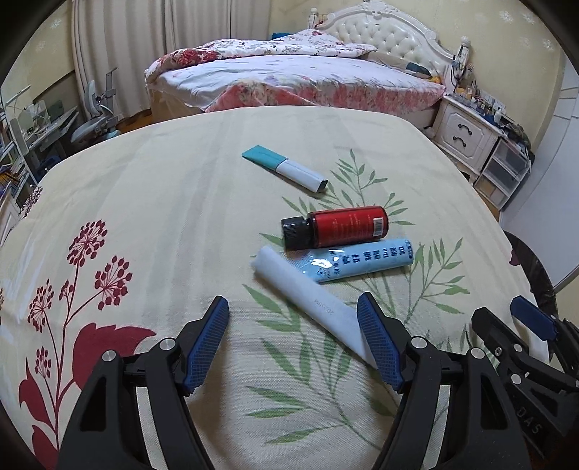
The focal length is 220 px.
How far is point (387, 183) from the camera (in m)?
0.196
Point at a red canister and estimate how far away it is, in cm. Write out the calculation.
Location: (336, 227)
Edges: (333, 210), (337, 245)
Size in the image = sqrt((337 - 333)**2 + (245 - 210)**2) = 35 px
Physical size ~ 2.2 cm
Depth = focal length * physical size / size in the image = 220 * 2.2 / 35 = 13.8 cm
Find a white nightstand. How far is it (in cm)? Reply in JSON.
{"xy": [461, 131], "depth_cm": 113.3}
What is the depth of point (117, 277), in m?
0.123
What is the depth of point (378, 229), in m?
0.136
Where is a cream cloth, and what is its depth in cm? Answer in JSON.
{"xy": [185, 213], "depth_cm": 16.2}
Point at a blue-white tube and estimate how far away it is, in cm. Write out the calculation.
Location: (322, 265)
Edges: (348, 246), (352, 276)
Size in the image = sqrt((352 - 348)**2 + (276 - 246)**2) = 30 px
Physical size ~ 1.9 cm
Depth = focal length * physical size / size in the image = 220 * 1.9 / 30 = 13.9 cm
